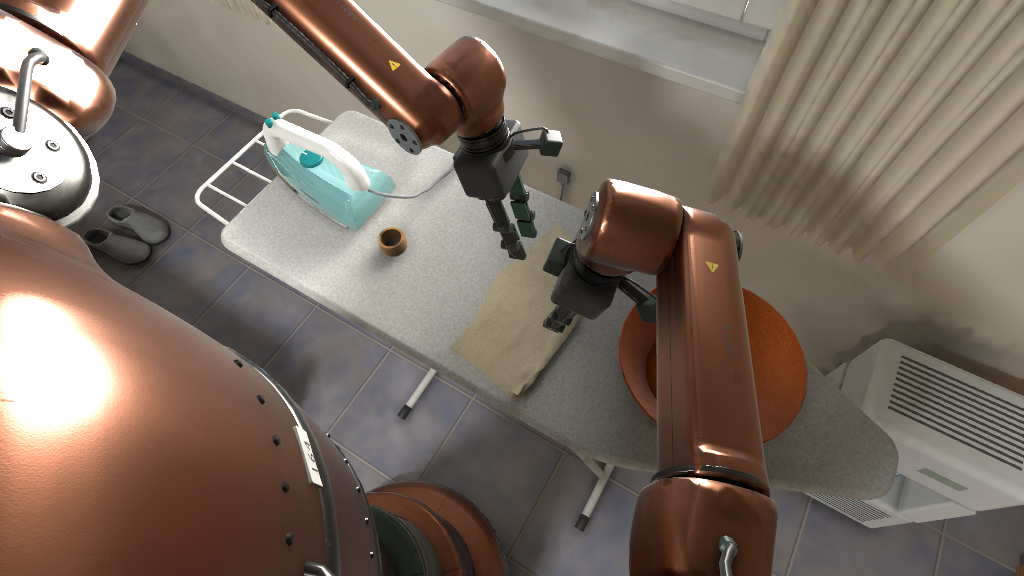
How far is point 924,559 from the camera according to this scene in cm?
141.3

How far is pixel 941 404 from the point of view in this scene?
1.058m

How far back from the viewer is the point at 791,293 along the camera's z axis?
1.366m

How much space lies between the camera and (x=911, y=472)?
1106 millimetres

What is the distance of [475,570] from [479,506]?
260mm

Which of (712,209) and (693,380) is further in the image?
(712,209)

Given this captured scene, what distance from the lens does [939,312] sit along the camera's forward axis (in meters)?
1.161

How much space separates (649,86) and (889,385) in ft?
2.606

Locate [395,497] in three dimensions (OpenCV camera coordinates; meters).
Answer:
(-0.245, 0.441, 1.101)

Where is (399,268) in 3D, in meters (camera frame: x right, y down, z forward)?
(-0.191, -0.033, 0.889)

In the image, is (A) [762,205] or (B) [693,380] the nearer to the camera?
(B) [693,380]

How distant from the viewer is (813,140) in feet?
2.922

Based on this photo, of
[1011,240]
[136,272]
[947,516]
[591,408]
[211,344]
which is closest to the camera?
[211,344]

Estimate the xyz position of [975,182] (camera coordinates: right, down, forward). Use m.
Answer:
(0.701, -0.159, 0.791)

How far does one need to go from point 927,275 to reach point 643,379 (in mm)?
780

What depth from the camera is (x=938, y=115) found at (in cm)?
76.5

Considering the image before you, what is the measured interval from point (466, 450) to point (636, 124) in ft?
3.439

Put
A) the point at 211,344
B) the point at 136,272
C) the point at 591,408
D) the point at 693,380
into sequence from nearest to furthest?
the point at 211,344 → the point at 693,380 → the point at 591,408 → the point at 136,272

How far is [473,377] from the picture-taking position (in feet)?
2.592

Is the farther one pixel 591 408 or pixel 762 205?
pixel 762 205

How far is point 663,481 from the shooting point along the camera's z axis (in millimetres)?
332

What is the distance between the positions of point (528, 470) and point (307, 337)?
876 millimetres

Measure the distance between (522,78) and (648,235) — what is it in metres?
0.945
